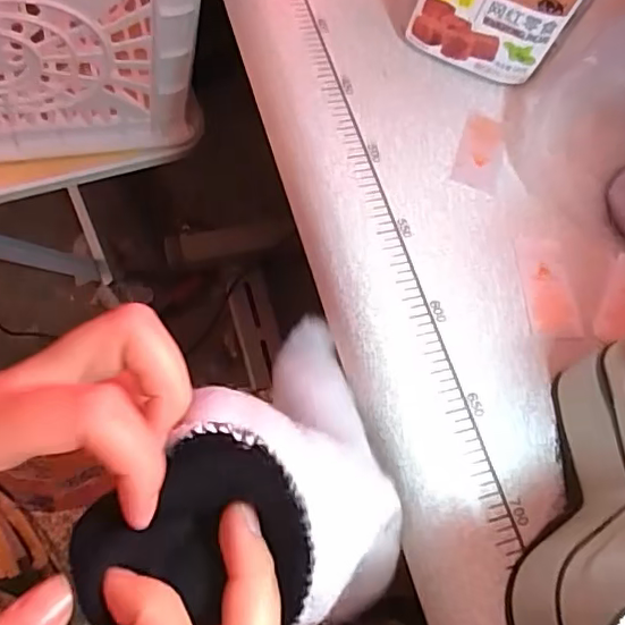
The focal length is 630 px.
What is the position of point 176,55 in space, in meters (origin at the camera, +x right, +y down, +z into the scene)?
(-0.112, -0.213, 0.504)

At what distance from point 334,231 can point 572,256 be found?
0.434ft

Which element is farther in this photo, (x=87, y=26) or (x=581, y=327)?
(x=87, y=26)

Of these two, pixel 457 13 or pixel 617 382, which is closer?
pixel 617 382

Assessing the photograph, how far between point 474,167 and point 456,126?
0.03m

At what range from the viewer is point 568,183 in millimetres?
370

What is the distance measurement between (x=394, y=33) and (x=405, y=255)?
159 mm

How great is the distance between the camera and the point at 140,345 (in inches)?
8.00

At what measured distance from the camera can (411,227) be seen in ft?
1.15

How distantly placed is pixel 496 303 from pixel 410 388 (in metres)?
0.07

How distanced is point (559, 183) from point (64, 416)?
30.5 centimetres

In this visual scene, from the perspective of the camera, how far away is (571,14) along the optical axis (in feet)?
1.14

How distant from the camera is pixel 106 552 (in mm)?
194

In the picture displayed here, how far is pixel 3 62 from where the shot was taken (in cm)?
46.2

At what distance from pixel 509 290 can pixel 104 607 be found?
249mm

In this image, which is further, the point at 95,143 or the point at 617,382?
the point at 95,143

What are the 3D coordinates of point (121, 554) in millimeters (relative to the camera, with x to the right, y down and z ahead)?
(-58, 73, 194)

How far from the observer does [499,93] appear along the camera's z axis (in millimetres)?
395

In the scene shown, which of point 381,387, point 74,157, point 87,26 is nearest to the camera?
point 381,387

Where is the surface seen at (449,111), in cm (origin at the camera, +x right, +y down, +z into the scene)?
(8.3, -12.3, 38.4)

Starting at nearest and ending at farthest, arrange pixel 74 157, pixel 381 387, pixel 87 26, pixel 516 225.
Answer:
pixel 381 387 → pixel 516 225 → pixel 87 26 → pixel 74 157

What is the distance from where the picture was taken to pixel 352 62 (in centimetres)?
38.5

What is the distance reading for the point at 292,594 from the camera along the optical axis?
196mm
